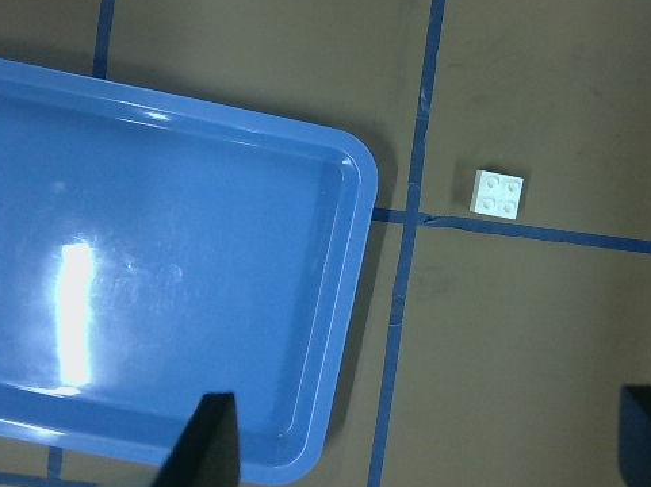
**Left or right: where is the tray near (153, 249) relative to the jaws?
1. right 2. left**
2

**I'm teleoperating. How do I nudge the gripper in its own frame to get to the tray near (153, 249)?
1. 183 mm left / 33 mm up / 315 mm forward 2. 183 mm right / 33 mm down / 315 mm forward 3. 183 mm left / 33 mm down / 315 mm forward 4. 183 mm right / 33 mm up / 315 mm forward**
3

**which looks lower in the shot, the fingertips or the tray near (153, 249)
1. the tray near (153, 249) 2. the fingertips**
2

